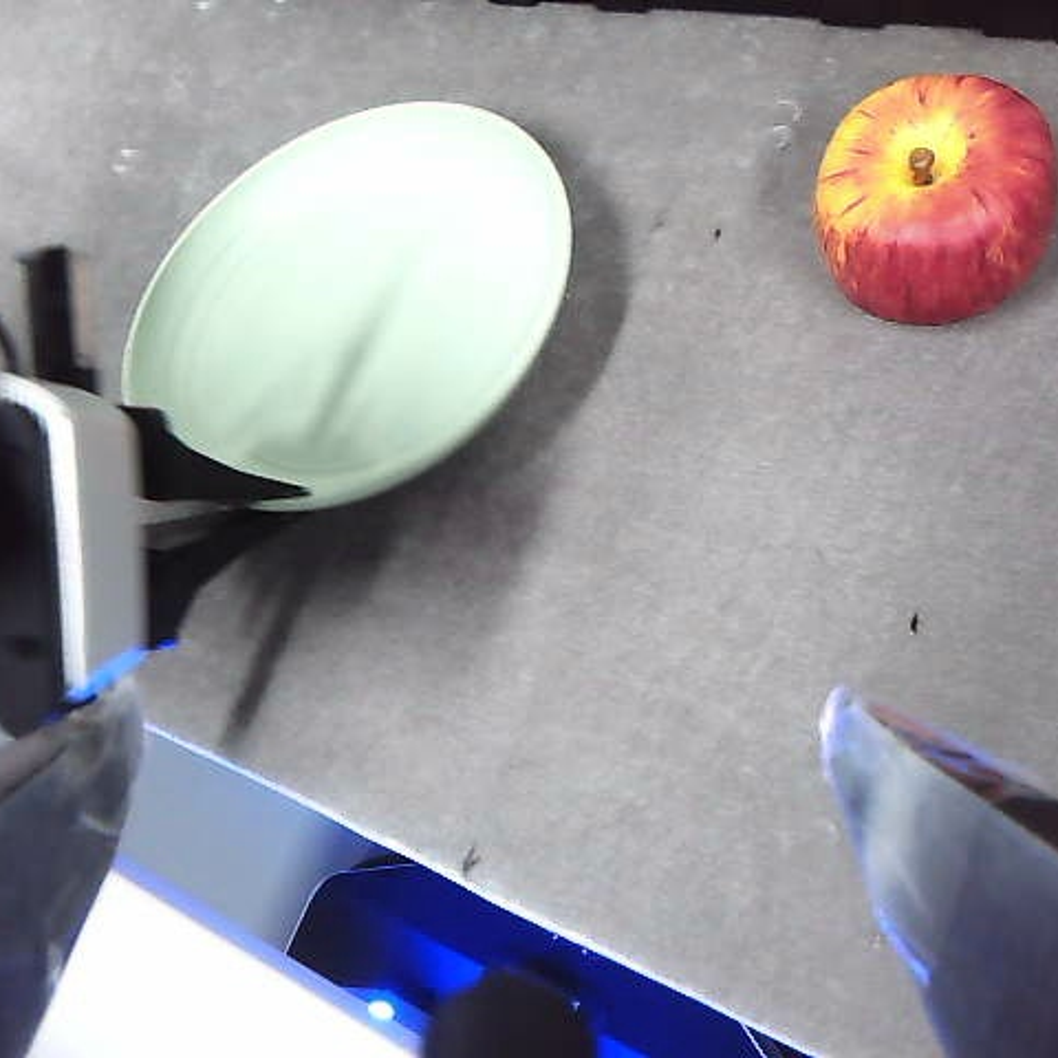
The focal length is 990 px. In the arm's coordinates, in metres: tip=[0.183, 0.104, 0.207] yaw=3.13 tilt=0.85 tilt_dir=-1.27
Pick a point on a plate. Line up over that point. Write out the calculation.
Plate: at (366, 289)
Where the gripper would land: (691, 867)
Gap right in the picture ~ -0.122 m
Gap up in the picture ~ 0.240 m
Picture right, in the arm's axes = (cos(yaw), sin(yaw)) = (cos(3.13), sin(3.13)) = (-1.000, 0.012)
Picture up, in the arm's axes = (-sin(yaw), cos(yaw)) = (-0.012, -1.000)
Move = gap right * picture right + gap up * picture up = -0.122 * (-1.000, 0.012) + 0.240 * (-0.012, -1.000) = (0.119, -0.241) m
Target = tip + move = (0.183, 0.104) + (0.119, -0.241) = (0.302, -0.137) m
Distance to move = sqrt(0.119**2 + (-0.241)**2) = 0.269 m
Lined up before the move (within 0.02 m)? 0.269 >= 0.02, so no
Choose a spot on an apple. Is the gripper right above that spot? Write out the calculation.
Apple: at (935, 197)
Where the gripper would land: (691, 867)
Gap right in the picture ~ 0.092 m
Gap up in the picture ~ 0.175 m
Picture right, in the arm's axes = (cos(yaw), sin(yaw)) = (cos(3.13), sin(3.13)) = (-1.000, 0.012)
Picture up, in the arm's axes = (-sin(yaw), cos(yaw)) = (-0.012, -1.000)
Move = gap right * picture right + gap up * picture up = 0.092 * (-1.000, 0.012) + 0.175 * (-0.012, -1.000) = (-0.094, -0.174) m
Target = tip + move = (0.183, 0.104) + (-0.094, -0.174) = (0.089, -0.070) m
Distance to move = sqrt((-0.094)**2 + (-0.174)**2) = 0.198 m
Lined up (within 0.02 m)? 0.198 >= 0.02, so no
